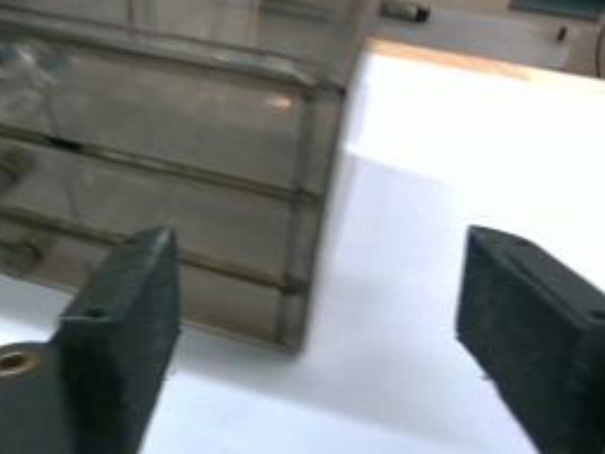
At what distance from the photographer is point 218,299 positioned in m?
0.17

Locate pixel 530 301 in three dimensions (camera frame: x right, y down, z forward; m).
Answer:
(0.035, 0.012, 0.082)

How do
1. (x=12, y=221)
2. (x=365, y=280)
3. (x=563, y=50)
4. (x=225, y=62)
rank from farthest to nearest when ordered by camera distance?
(x=563, y=50)
(x=365, y=280)
(x=12, y=221)
(x=225, y=62)

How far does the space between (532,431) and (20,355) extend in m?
0.08

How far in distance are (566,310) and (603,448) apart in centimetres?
2.1

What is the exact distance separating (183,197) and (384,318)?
93mm

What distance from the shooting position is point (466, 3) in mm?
1291

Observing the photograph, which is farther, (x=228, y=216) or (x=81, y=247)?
(x=81, y=247)

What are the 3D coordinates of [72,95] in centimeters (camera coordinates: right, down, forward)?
(-6.2, -3.5, 13.5)

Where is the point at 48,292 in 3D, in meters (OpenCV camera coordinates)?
(-0.097, 0.025, 0.191)

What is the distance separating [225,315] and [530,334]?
116 mm

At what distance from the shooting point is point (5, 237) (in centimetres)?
17.9

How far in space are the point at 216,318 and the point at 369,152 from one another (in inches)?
5.49

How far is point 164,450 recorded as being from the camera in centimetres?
15.3

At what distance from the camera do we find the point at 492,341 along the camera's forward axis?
94 millimetres

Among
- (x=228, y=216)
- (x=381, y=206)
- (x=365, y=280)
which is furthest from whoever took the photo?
(x=381, y=206)

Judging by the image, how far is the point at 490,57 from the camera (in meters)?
1.88

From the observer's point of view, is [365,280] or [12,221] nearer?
[12,221]

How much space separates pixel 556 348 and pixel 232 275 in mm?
106

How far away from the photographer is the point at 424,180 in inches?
10.46

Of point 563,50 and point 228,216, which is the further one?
point 563,50

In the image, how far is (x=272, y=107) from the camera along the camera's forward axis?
0.12m

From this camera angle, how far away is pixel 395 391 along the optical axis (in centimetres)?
17.7
